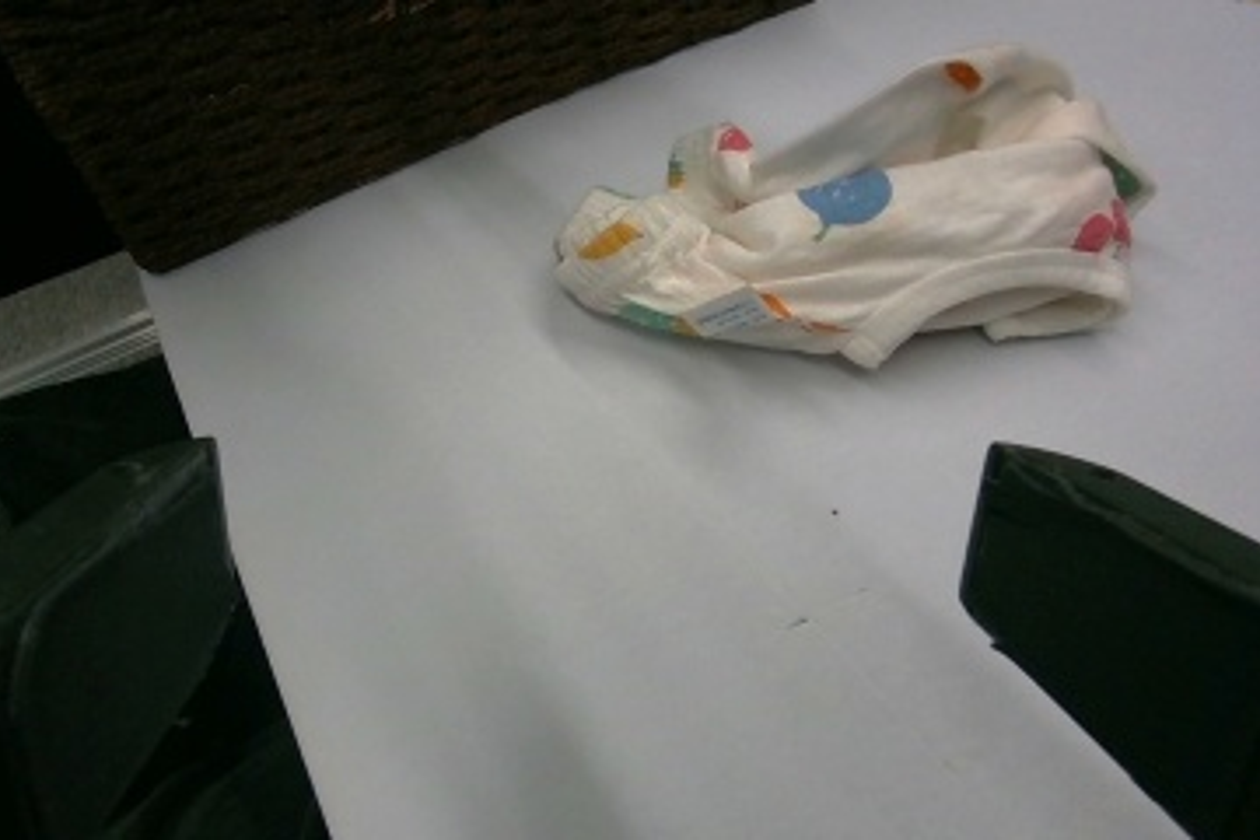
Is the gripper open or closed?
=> The gripper is open, with its two jaws spread wide apart.
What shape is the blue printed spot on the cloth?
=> Roughly round, like a balloon
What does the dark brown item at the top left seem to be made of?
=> Woven wicker or rattan-like material
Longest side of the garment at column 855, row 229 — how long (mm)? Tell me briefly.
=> 181 millimetres or so.
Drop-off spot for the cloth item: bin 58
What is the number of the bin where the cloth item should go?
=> The cloth item should go in bin 58.
